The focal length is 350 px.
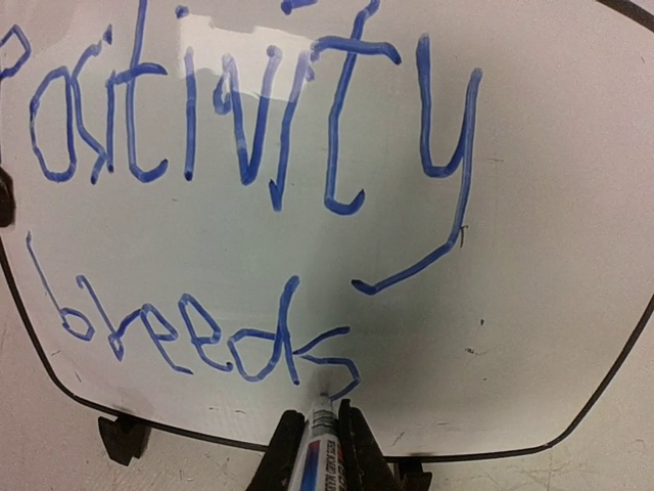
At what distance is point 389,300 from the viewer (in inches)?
4.71

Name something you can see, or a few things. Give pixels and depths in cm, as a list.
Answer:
- blue marker [319,450]: 6.9 cm

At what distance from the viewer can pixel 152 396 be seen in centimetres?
15.8

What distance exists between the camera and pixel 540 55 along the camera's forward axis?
3.10 inches

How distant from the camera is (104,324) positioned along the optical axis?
0.453ft

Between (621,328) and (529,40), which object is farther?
(621,328)

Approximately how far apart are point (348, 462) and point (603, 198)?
0.383 ft

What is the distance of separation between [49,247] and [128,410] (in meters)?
0.105

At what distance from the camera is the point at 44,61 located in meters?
0.087

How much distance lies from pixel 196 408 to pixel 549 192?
17.9 centimetres

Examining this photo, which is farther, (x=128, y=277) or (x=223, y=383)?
(x=223, y=383)

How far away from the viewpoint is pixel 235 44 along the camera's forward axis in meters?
0.086

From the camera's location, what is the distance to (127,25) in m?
0.082

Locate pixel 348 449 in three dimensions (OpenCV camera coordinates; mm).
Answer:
(7, 47, 73)

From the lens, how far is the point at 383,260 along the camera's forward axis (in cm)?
11.3

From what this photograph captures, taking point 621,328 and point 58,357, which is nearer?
point 621,328

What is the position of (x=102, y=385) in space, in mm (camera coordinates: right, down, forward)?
(-120, 75, 160)

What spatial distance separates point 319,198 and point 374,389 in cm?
8.6
